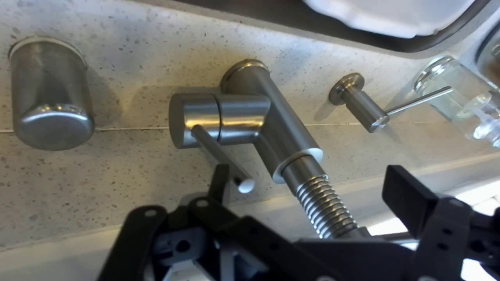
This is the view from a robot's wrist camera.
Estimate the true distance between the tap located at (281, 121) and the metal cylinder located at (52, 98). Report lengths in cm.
approx 16.0 cm

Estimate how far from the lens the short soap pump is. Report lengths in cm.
The short soap pump sits about 36.1 cm away.

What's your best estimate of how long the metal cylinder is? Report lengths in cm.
Probably 7.7 cm.

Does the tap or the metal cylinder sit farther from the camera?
That would be the tap.

